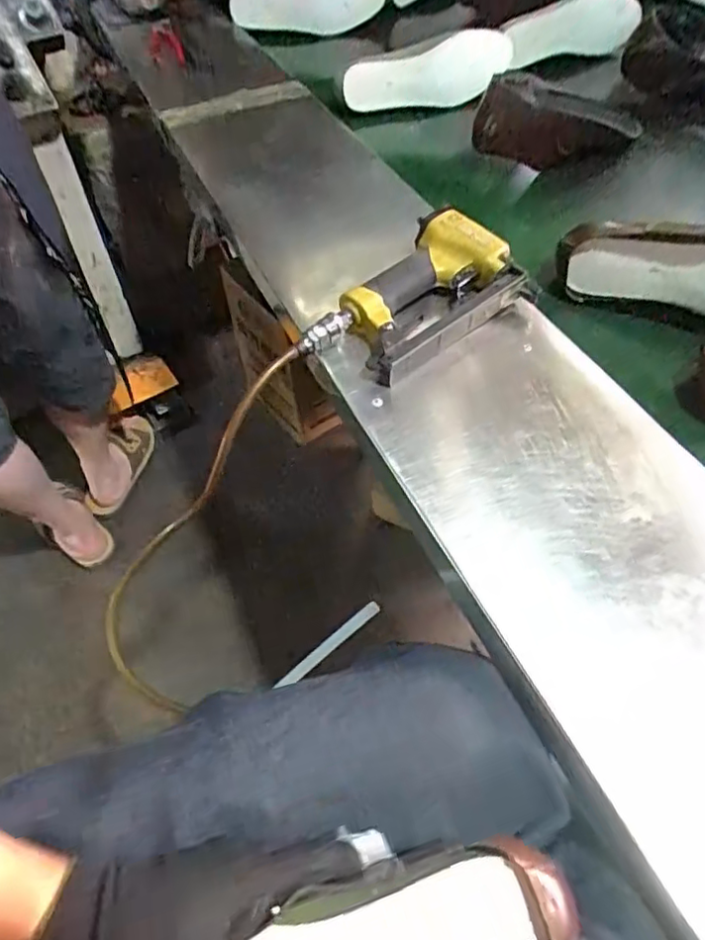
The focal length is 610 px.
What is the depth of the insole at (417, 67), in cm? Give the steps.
Edge pixels: (343, 100), (513, 52)
Actual size ≈ 28.4 cm
Size in the image = sqrt((513 - 343)^2 + (100 - 52)^2) = 177 px
Depth = focal length * actual size / size in the image = 610 * 28.4 / 177 = 97.9 cm
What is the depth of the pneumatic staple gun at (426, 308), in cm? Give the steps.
Edge pixels: (304, 354), (455, 209)
Actual size ≈ 20.0 cm
Size in the image = sqrt((455 - 304)^2 + (354 - 209)^2) = 209 px
Depth = focal length * actual size / size in the image = 610 * 20.0 / 209 = 58.4 cm
